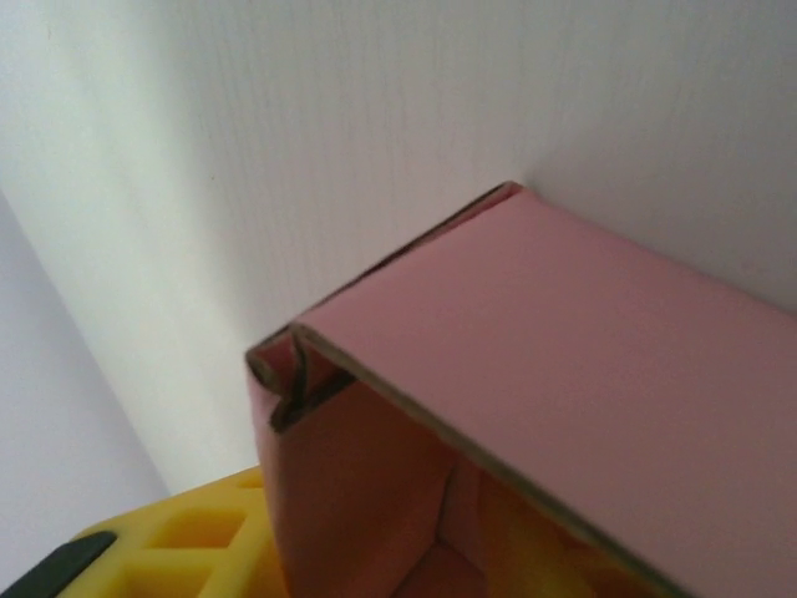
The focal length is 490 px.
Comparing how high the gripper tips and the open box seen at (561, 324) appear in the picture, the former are lower.
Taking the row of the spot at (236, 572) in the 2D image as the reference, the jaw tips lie above it.
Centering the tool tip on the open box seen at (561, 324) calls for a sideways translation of 18 millimeters to the right.
